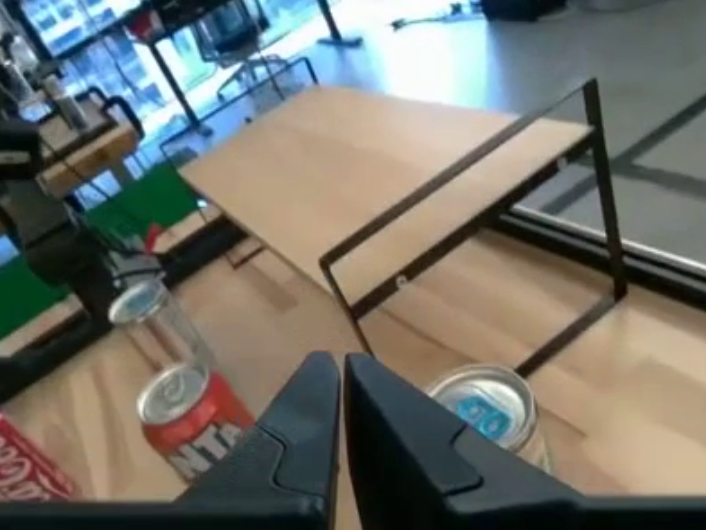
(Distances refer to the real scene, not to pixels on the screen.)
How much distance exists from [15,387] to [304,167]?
0.48m

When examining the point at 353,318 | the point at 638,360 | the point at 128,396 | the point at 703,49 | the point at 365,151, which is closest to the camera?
the point at 353,318

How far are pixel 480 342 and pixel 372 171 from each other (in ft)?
0.52

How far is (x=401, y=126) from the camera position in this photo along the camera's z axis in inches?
18.53

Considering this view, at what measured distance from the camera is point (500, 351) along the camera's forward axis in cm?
45.5

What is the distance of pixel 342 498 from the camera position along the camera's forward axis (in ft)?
1.32

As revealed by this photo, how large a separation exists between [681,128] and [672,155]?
14.6cm

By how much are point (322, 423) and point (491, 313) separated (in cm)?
42.9

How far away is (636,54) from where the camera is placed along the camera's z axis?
241.5 centimetres

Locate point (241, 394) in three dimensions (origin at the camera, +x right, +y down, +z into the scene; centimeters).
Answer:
(-10.1, 11.7, 52.0)

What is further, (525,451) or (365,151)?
(365,151)

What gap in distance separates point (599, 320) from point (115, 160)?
905mm

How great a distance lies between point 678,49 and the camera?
2330 millimetres

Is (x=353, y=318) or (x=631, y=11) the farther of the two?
(x=631, y=11)

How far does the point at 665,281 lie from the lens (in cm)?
43.3

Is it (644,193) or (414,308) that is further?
(644,193)

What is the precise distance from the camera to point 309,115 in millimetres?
564

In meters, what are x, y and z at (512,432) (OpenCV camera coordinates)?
(0.065, 0.069, 0.245)

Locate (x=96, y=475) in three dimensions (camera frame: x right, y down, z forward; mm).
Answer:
(-234, 192, 507)

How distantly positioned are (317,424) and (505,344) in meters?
0.40

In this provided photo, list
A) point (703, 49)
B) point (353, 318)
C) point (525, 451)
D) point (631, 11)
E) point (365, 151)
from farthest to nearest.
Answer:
1. point (631, 11)
2. point (703, 49)
3. point (365, 151)
4. point (353, 318)
5. point (525, 451)

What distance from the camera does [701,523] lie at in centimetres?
3.6

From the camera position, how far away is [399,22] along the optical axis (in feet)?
12.96
